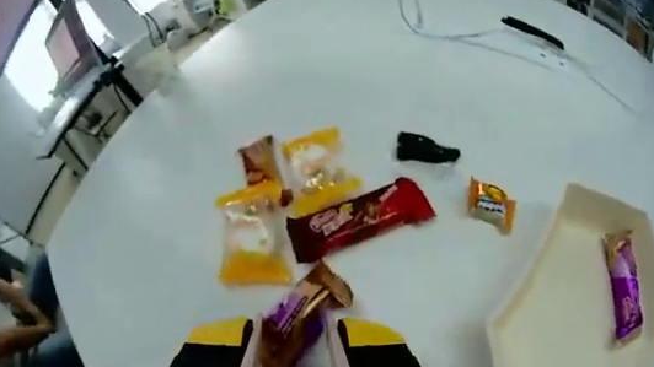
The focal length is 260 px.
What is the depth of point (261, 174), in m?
0.205
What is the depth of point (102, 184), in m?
0.336
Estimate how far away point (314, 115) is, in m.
0.243
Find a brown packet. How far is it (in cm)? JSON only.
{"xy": [293, 325], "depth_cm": 12.1}
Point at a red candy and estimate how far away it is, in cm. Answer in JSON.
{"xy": [358, 220], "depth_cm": 15.9}
